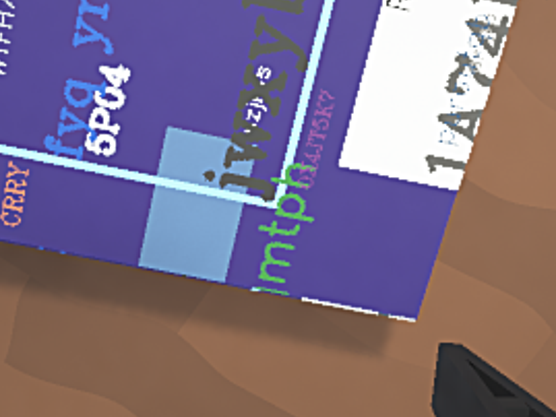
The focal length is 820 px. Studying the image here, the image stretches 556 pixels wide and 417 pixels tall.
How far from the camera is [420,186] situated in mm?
190

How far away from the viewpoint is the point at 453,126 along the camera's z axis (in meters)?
0.186

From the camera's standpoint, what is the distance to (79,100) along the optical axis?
6.94 inches

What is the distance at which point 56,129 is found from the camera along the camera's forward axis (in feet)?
0.583

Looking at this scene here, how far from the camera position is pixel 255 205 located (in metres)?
0.188

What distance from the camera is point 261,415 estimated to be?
0.776ft

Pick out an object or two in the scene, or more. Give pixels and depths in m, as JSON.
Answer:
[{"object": "book", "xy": [118, 15], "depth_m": 0.171}]

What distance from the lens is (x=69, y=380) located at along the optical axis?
22.8 cm
